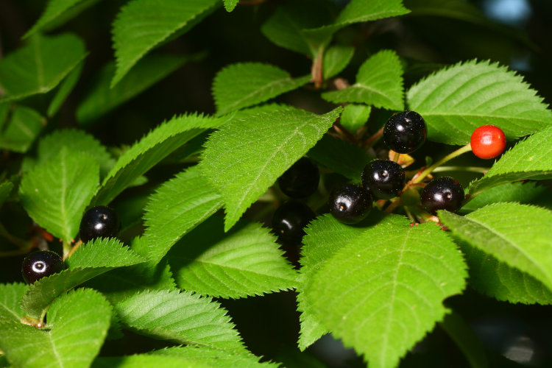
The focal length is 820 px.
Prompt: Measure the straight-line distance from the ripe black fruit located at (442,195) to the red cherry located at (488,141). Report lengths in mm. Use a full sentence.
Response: The distance from the ripe black fruit located at (442,195) to the red cherry located at (488,141) is 20 millimetres.

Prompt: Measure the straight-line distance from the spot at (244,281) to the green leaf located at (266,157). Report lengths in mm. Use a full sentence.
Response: The distance from the spot at (244,281) to the green leaf located at (266,157) is 41 millimetres.

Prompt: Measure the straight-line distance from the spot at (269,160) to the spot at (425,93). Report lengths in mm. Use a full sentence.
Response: The distance from the spot at (269,160) to the spot at (425,93) is 63 millimetres.

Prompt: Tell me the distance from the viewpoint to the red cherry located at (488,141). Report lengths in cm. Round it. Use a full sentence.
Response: The depth of the red cherry located at (488,141) is 19 centimetres.

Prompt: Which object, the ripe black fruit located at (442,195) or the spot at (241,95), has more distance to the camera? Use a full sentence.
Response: Of the two, the ripe black fruit located at (442,195) and the spot at (241,95), the farther is the spot at (241,95).

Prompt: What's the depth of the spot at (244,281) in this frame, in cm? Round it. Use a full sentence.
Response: The camera is separated from the spot at (244,281) by 20 centimetres.

